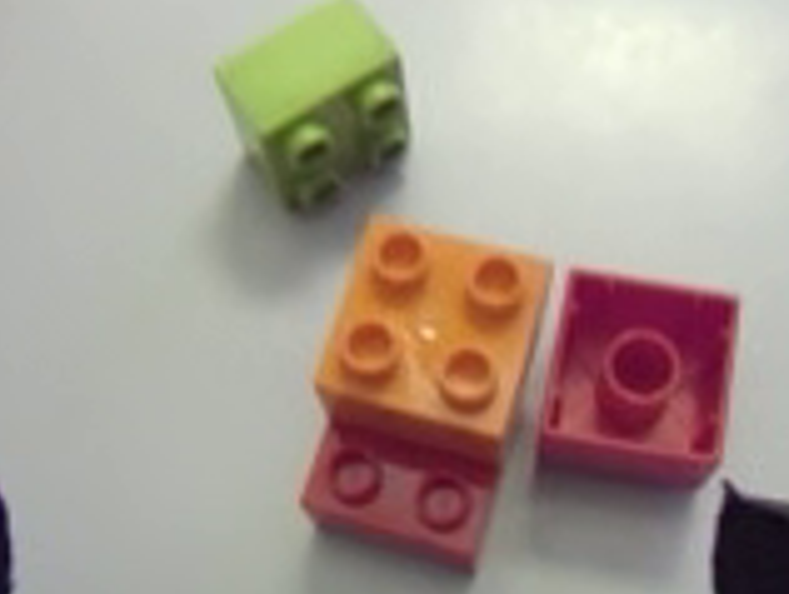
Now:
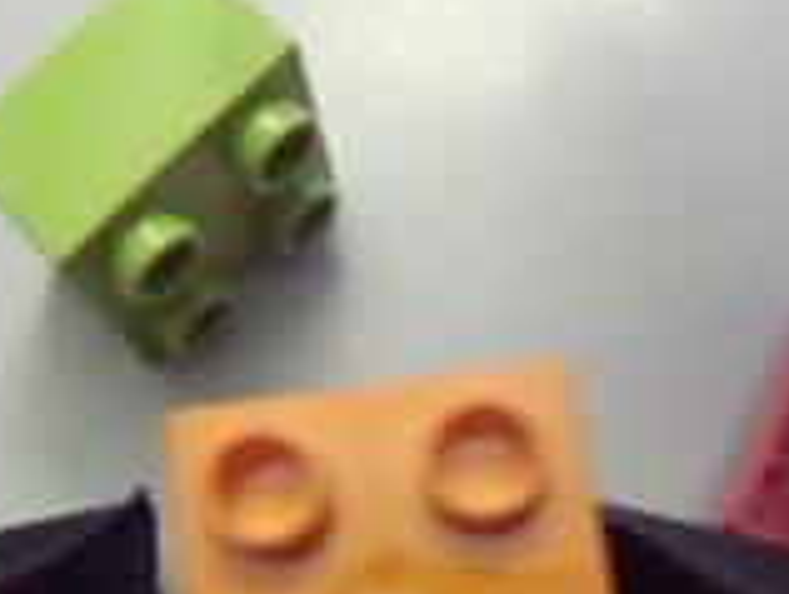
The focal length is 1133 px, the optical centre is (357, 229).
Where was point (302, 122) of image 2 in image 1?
[396, 95]
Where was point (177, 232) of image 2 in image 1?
[321, 135]
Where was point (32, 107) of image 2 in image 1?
[260, 57]
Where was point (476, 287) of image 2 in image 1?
[478, 206]
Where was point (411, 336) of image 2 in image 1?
[436, 225]
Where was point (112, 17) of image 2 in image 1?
[310, 20]
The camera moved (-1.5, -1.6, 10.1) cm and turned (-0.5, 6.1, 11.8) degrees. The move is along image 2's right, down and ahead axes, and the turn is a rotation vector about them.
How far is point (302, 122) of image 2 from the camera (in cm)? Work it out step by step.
Match in image 1: (396, 95)
Lens distortion: small
Corrected for the turn = (396, 95) rotated by (0.5, -6.1, -11.8) degrees = (247, 92)
Parallax in x = 247 - 302 = -55 px
Pixels from centre = 247 - 357 = -110 px
Depth = (focal length × move right - pixels from centre × move ahead) / parallax = (1133 × (-1.5) - (-110) × 10.1) / (-55) = (-1699.5 - (-1111)) / (-55) = -588.5 / (-55) = 10.7 cm
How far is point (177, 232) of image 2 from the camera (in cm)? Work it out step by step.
Match in image 1: (321, 135)
Lens distortion: small
Corrected for the turn = (321, 135) rotated by (0.5, -6.1, -11.8) degrees = (180, 146)
Parallax in y = 146 - 232 = -86 px
Pixels from centre = 146 - 229 = -83 px
Depth = (focal length × move down - pixels from centre × move ahead) / parallax = (1133 × (-1.6) - (-83) × 10.1) / (-86) = (-1812.8 - (-838.3)) / (-86) = -974.5 / (-86) = 11.3 cm
